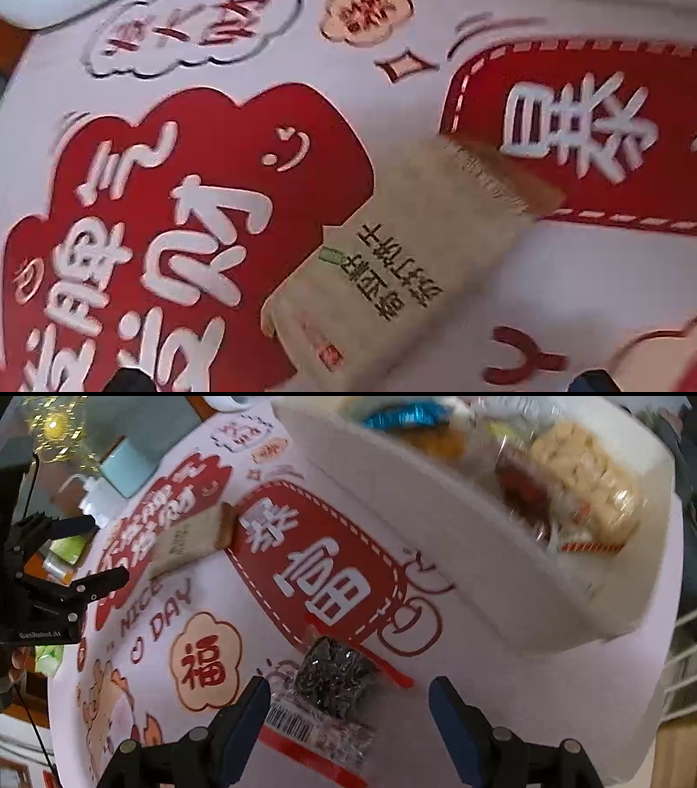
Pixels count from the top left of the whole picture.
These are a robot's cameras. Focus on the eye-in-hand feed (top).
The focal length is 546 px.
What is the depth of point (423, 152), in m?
0.234
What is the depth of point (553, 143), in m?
0.228
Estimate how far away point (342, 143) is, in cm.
27.3
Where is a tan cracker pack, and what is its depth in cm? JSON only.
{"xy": [404, 266], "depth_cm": 22.1}
